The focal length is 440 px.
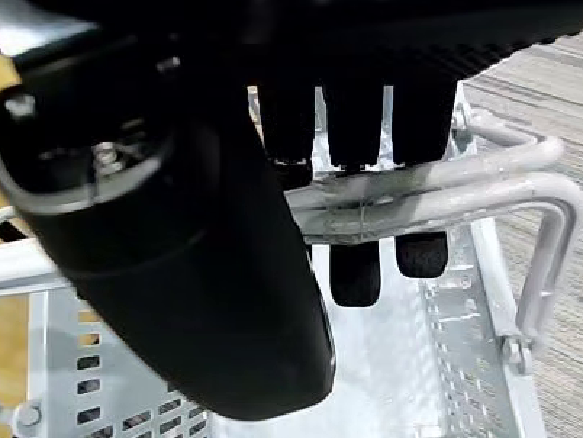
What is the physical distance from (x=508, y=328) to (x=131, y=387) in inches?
9.73

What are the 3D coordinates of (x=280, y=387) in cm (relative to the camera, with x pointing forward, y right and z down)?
(8.7, -0.2, 3.3)

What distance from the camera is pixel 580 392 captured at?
54.6cm

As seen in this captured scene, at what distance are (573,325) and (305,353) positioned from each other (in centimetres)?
65.5

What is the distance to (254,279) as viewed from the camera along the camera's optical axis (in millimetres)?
68

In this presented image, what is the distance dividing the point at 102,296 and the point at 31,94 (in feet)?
0.090

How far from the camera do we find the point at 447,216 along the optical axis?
0.344ft

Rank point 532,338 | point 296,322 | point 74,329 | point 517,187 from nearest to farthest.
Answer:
point 296,322 → point 517,187 → point 532,338 → point 74,329

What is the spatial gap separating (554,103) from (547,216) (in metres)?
0.877

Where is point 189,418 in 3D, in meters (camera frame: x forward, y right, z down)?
(0.364, -0.083, 0.163)

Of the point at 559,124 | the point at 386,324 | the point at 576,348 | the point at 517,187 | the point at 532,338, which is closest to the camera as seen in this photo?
the point at 517,187

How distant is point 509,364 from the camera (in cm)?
19.2

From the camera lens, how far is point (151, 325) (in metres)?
0.067

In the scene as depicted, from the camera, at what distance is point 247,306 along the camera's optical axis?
0.227 ft

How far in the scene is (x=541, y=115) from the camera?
2.695 feet

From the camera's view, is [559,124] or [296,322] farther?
[559,124]

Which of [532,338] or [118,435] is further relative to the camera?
[118,435]

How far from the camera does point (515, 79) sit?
2.897ft

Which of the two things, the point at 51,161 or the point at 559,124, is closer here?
the point at 51,161

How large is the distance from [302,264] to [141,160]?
0.114ft

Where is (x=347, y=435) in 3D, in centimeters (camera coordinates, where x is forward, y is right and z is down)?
(36.6, 4.7, 18.2)

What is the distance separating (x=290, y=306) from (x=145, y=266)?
0.027 meters

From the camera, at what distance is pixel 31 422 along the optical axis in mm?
245
